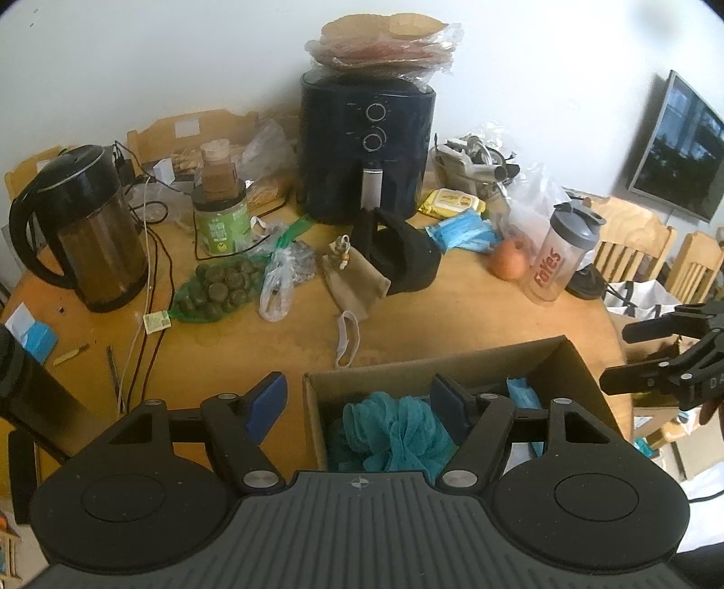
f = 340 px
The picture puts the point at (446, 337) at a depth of 478 mm.
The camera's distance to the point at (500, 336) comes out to 487 mm.
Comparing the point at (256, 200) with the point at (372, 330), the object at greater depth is the point at (256, 200).
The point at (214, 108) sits 730 mm from the camera.
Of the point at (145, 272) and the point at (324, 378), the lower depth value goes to the point at (324, 378).
